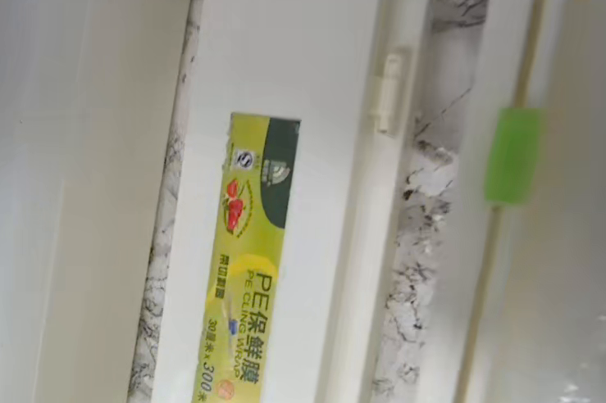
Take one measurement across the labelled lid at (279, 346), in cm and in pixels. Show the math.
True size ≈ 8.8 cm
Edge pixels: (161, 328), (371, 360)
Size in the image = √((371 − 161)² + (360 − 328)²) = 212 px
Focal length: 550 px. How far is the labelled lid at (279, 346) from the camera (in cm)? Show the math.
Depth = focal length × true size ÷ size in the image = 550 × 8.8 ÷ 212 = 22.8 cm
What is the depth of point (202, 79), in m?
0.22
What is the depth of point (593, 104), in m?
0.14
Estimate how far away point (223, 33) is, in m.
0.22
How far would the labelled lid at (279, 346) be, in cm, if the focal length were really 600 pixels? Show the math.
Depth = focal length × true size ÷ size in the image = 600 × 8.8 ÷ 212 = 24.9 cm
